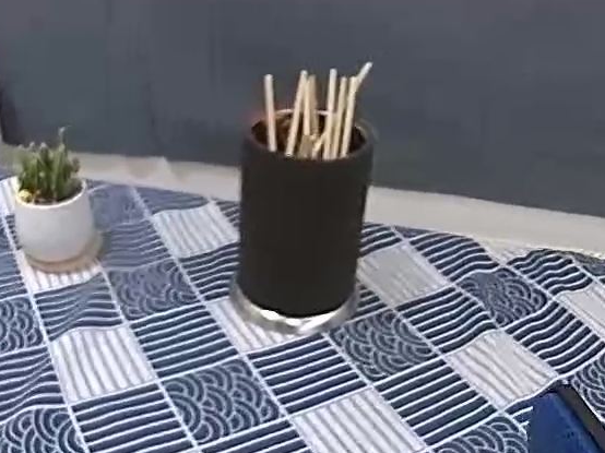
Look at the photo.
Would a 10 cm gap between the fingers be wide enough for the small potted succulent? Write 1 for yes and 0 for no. 1
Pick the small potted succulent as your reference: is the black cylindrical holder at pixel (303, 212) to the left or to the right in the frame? right
